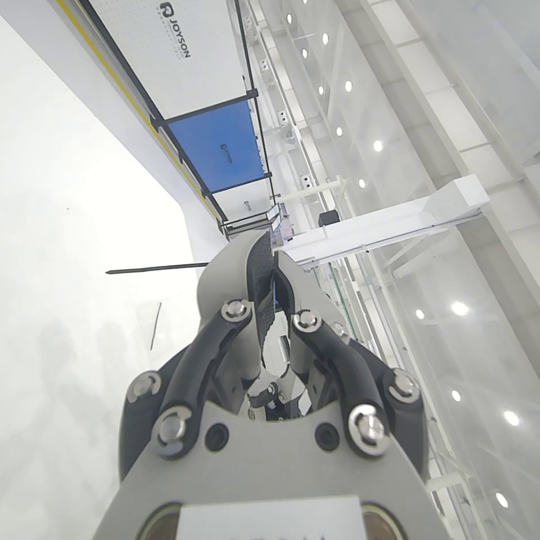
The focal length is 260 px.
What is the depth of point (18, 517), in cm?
17.6
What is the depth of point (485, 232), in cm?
292.2
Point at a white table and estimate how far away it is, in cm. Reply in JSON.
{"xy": [20, 216], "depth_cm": 26.1}
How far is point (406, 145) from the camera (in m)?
3.514
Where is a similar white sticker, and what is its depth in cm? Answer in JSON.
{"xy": [265, 520], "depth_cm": 4.8}
